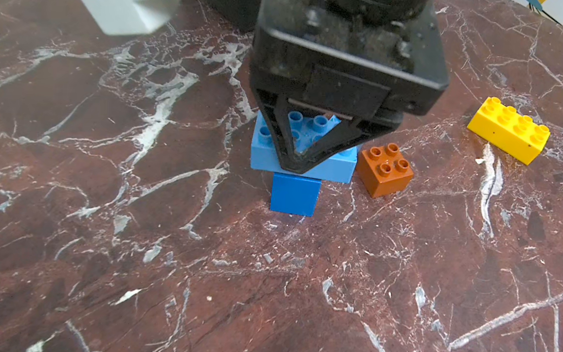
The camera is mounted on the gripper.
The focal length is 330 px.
The spot at (394, 200) is at a depth of 257 mm.
The spot at (92, 218) sits 226 mm from the camera.
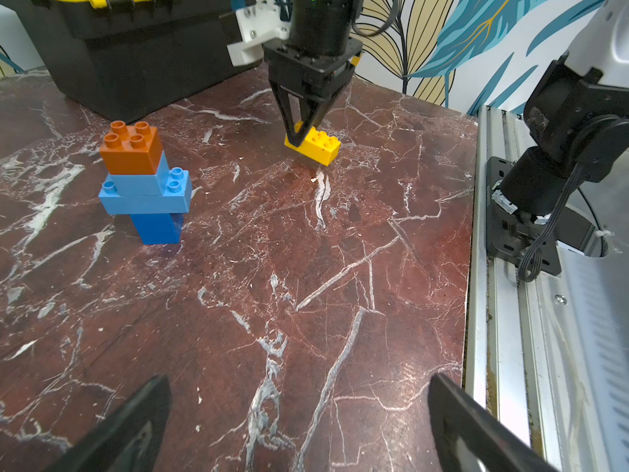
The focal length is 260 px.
The spot at (91, 52) is at a depth of 273 mm.
The spot at (501, 349) sits 241 mm from the camera.
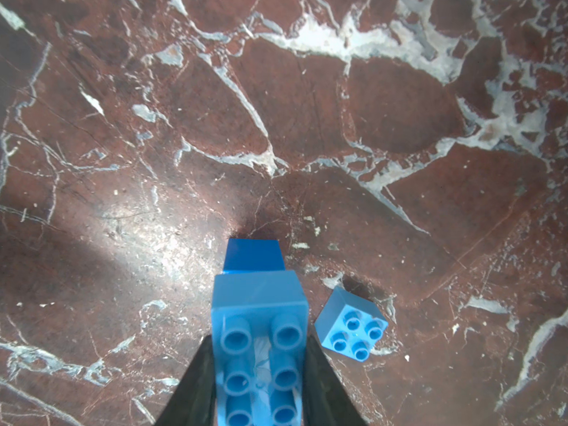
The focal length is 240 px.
The spot at (442, 202) is at a depth of 168 mm.
The spot at (86, 359) sits 164 mm from the camera.
